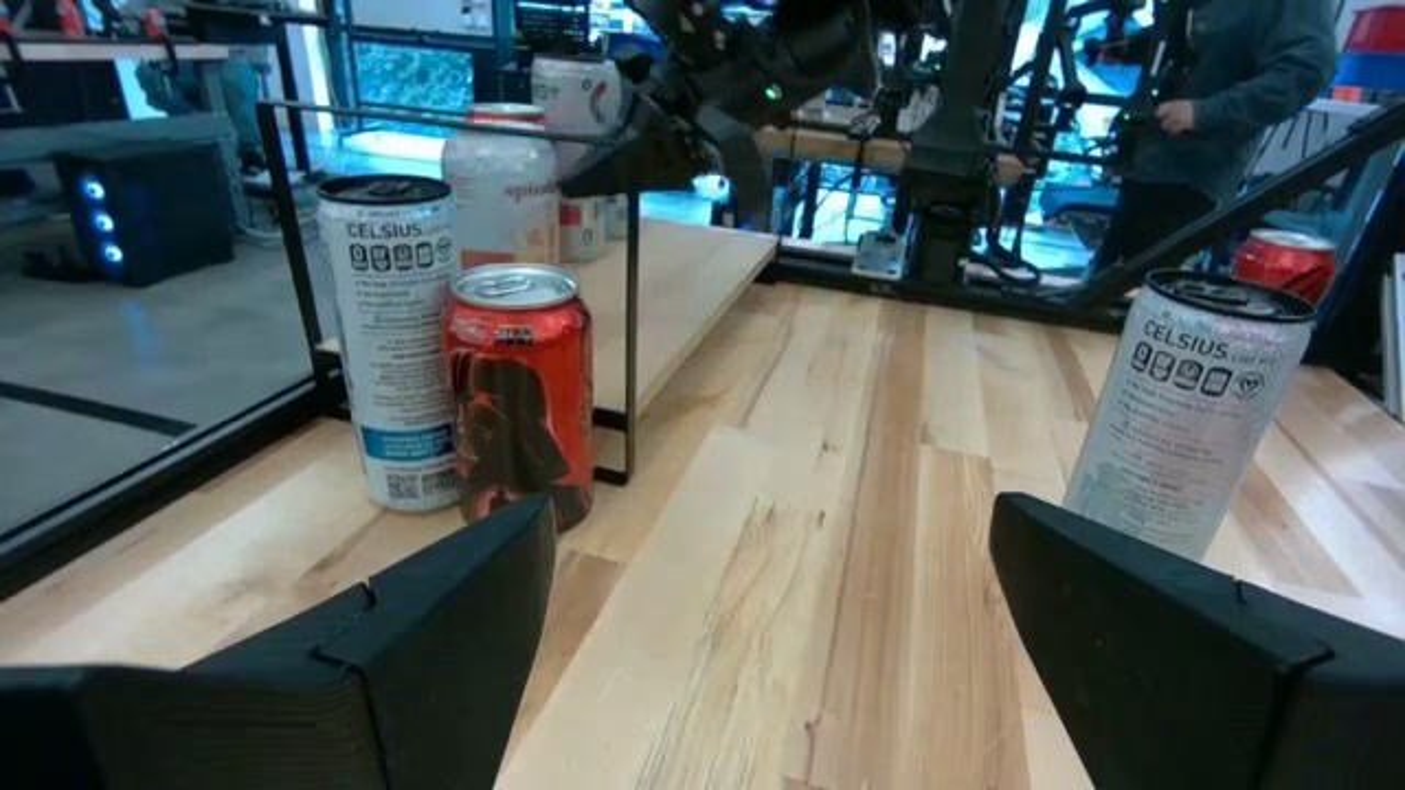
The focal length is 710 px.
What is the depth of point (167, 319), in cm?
250.0
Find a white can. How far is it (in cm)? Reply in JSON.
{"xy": [499, 165], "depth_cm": 36.2}
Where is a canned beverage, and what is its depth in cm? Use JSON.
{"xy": [1217, 332], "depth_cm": 25.2}
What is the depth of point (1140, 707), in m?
0.076
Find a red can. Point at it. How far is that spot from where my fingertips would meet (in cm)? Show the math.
Where the fingertips would meet: pixel (775, 528), depth ≈ 11.0 cm
Red can: pixel (519, 347), depth ≈ 29.4 cm
Forward = object depth − fingertip depth = 29.4 − 11.0 = 18.4 cm
Right of the fingertips ≈ -8.9 cm
Down from the fingertips ≈ -4.2 cm
Straight-line distance = √(forward² + right² + down²) = √(18.4² + (-8.9)² + (-4.2)²) = 20.9 cm
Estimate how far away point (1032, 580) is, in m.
0.095
